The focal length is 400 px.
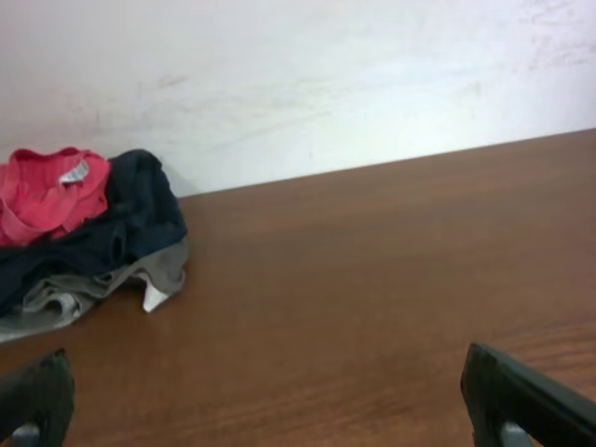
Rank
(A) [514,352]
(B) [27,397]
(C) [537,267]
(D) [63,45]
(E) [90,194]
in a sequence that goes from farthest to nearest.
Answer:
(D) [63,45] → (E) [90,194] → (C) [537,267] → (A) [514,352] → (B) [27,397]

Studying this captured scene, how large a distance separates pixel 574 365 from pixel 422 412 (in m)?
0.12

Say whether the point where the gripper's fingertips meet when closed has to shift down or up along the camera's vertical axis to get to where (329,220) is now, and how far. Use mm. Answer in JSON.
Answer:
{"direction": "up", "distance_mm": 38}

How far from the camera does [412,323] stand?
1.135ft

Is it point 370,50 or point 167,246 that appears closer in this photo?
point 167,246

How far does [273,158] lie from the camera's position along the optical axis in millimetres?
618

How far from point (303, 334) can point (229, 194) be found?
31.5cm

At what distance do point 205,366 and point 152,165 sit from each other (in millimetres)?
312

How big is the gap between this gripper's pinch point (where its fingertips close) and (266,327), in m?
0.27

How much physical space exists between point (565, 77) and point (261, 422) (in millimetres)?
689

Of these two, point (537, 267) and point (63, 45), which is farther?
point (63, 45)

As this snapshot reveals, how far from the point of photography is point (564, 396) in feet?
0.23

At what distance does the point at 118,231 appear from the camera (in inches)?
15.02

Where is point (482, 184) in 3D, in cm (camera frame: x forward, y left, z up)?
(56.4, -24.9, 5.3)

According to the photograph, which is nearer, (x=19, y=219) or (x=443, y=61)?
(x=19, y=219)

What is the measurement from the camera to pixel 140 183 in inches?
18.88

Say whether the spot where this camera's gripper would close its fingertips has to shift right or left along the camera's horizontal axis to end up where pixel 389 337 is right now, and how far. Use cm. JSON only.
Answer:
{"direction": "right", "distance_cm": 8.1}

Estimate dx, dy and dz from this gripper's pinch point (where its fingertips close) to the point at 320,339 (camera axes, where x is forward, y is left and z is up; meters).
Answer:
(0.242, -0.026, -0.063)

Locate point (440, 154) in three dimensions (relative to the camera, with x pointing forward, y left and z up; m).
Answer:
(0.666, -0.228, 0.111)

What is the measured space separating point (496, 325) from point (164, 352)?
27.6cm

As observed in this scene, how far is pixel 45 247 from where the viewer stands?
1.222ft

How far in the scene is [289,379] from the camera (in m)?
0.30

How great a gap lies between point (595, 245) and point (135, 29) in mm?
577

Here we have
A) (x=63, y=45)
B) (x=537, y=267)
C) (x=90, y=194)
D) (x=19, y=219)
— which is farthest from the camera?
(x=63, y=45)

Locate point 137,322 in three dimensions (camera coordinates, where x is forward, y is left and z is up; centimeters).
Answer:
(37.2, 15.3, -9.4)

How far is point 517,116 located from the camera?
669 mm

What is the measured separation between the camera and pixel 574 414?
2.57 inches
